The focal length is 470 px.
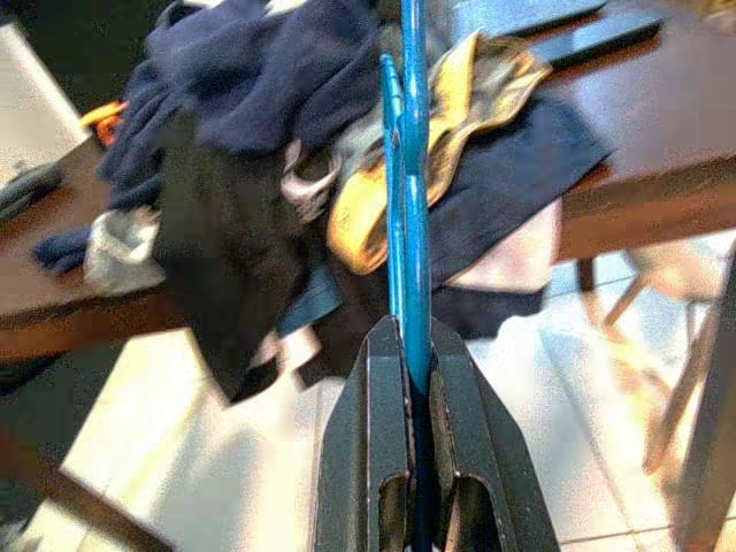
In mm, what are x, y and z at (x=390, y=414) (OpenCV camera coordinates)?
(3, 23, 74)

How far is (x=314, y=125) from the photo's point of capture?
1.051 feet

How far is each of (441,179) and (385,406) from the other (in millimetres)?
265

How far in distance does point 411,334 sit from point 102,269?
35.7 cm

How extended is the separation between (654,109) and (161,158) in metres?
0.40

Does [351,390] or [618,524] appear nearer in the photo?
[351,390]

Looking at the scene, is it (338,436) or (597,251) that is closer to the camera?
(338,436)

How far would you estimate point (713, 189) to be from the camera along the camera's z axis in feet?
1.00

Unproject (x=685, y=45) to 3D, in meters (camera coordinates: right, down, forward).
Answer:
(0.289, -0.205, 0.424)

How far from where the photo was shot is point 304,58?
31.2cm

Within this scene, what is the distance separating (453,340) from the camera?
0.298 ft

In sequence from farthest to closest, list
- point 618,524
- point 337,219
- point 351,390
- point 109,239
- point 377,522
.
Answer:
1. point 618,524
2. point 109,239
3. point 337,219
4. point 351,390
5. point 377,522

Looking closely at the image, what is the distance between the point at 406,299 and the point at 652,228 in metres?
0.30

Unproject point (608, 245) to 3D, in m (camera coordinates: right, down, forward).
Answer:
(0.170, -0.018, 0.329)

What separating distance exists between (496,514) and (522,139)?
0.33 meters

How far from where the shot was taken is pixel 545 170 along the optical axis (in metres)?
0.31

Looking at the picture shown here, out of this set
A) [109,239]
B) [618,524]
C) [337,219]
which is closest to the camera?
[337,219]

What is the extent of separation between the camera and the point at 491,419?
7.6 centimetres

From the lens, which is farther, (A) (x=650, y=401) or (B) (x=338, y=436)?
(A) (x=650, y=401)

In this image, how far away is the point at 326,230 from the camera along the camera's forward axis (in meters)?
0.31

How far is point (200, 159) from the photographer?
332 mm

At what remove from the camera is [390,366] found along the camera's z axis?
0.275 feet

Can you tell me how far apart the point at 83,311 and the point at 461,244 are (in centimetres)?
31.9
